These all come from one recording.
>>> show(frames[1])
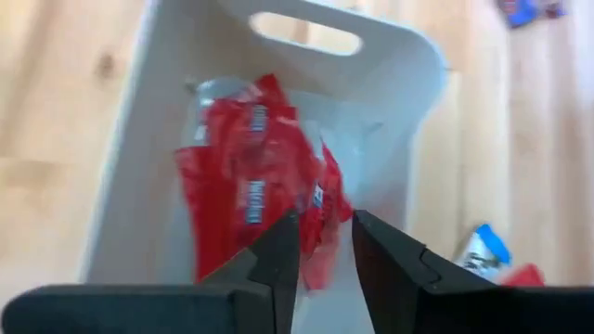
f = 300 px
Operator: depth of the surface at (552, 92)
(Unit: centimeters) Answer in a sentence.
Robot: Measured from the camera, the surface at (552, 92) is 26.3 centimeters away.
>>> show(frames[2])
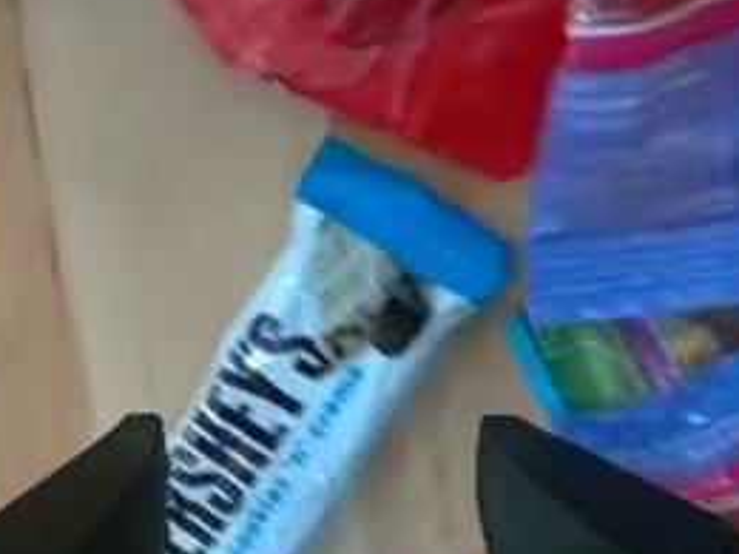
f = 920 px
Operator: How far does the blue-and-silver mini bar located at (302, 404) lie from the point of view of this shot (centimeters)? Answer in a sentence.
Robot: The blue-and-silver mini bar located at (302, 404) lies at roughly 14.3 centimeters from the camera.
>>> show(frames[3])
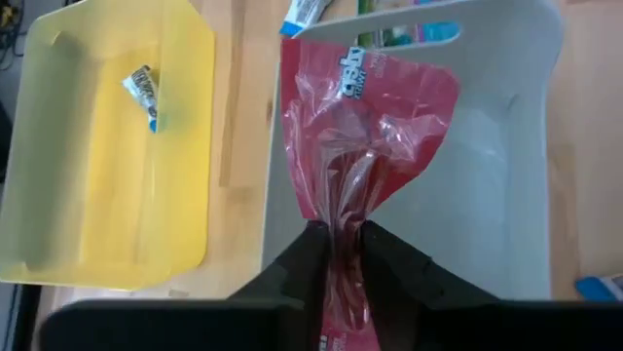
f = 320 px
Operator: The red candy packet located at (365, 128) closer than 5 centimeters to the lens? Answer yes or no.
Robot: no
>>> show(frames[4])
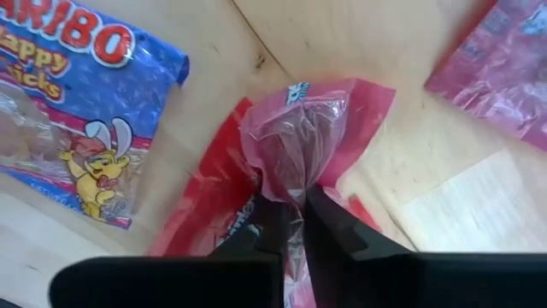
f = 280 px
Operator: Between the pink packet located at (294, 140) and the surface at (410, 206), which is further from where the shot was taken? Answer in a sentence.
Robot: As for the surface at (410, 206) and the pink packet located at (294, 140), the farther away is the surface at (410, 206).
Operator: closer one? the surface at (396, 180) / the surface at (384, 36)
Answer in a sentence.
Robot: Checking the surface at (396, 180) against the surface at (384, 36), the one with less depth is the surface at (384, 36).
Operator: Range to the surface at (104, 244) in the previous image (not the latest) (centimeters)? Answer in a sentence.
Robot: From the lens, the surface at (104, 244) in the previous image (not the latest) is about 32.4 centimeters away.
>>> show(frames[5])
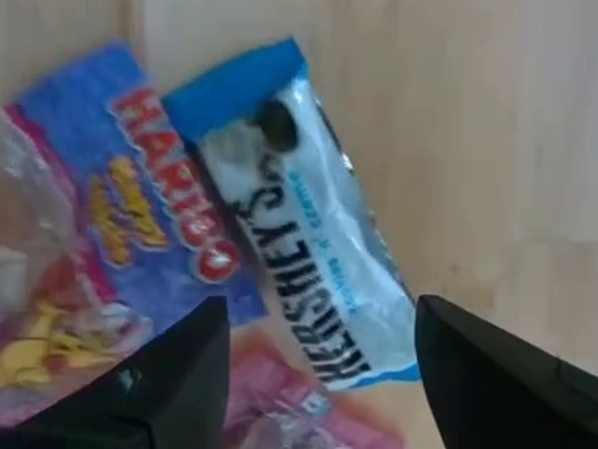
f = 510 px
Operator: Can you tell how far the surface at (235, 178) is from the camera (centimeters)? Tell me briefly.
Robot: The depth at the surface at (235, 178) is 11.6 centimeters.
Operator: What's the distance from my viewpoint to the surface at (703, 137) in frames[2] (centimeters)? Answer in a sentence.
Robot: In camera coordinates, the surface at (703, 137) in frames[2] has a depth of 13.5 centimeters.
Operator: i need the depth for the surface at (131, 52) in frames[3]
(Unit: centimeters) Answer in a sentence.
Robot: The distance between the camera and the surface at (131, 52) in frames[3] comes out to 35.2 centimeters.
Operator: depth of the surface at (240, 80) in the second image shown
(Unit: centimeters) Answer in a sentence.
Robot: The surface at (240, 80) in the second image shown is at a depth of 14.1 centimeters.
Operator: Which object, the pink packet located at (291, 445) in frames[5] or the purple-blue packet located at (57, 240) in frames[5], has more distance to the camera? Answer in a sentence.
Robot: Out of the pink packet located at (291, 445) in frames[5] and the purple-blue packet located at (57, 240) in frames[5], the one further from the camera is the pink packet.
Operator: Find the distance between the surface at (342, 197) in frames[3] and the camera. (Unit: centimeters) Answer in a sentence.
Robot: The distance between the camera and the surface at (342, 197) in frames[3] comes out to 9.9 centimeters.
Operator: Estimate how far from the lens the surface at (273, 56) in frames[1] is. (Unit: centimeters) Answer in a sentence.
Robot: The surface at (273, 56) in frames[1] appears at a camera distance of 17.3 centimeters.
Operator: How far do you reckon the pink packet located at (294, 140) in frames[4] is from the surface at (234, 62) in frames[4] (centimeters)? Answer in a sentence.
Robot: The real-world distance between the pink packet located at (294, 140) in frames[4] and the surface at (234, 62) in frames[4] is approximately 3.1 centimeters.
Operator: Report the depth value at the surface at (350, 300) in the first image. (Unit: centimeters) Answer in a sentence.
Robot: The distance from the camera to the surface at (350, 300) in the first image is 19.5 centimeters.
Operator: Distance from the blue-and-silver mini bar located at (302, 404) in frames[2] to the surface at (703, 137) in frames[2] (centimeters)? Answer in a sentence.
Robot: The surface at (703, 137) in frames[2] and the blue-and-silver mini bar located at (302, 404) in frames[2] are 6.9 centimeters apart.
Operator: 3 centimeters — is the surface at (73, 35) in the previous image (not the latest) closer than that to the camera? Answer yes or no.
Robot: no
